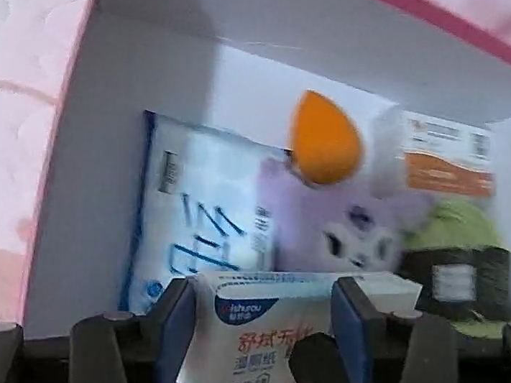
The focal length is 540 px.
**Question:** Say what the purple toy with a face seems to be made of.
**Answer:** soft plush fabric

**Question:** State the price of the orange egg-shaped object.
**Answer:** can't tell from the photo

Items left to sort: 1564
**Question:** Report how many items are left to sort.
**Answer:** 1564 items

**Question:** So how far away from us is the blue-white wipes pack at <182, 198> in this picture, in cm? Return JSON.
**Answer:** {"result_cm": 26.4}

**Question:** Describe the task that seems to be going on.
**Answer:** moving items into or out of a box

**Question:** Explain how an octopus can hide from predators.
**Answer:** An octopus can change its skin color and texture to blend in with its surroundings.

